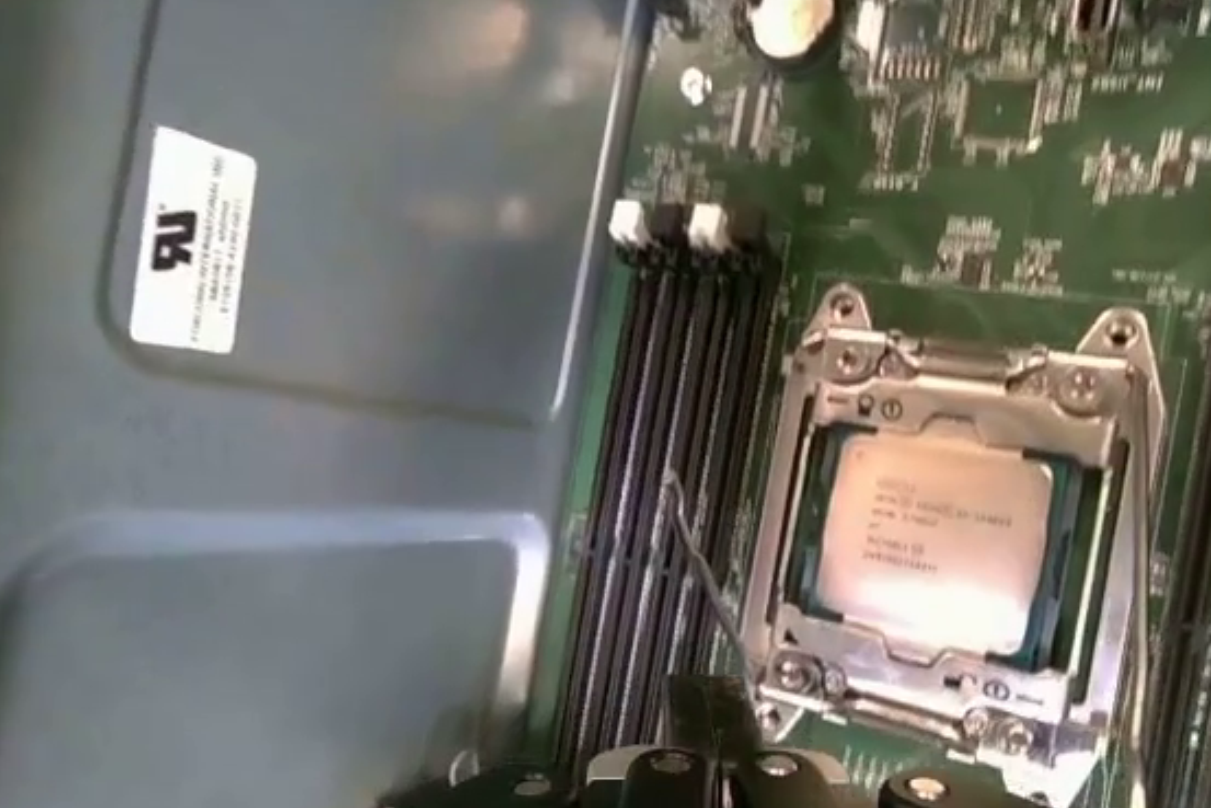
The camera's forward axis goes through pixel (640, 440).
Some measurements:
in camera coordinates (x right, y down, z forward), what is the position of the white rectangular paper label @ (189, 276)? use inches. [-2.6, -0.9, 4.9]
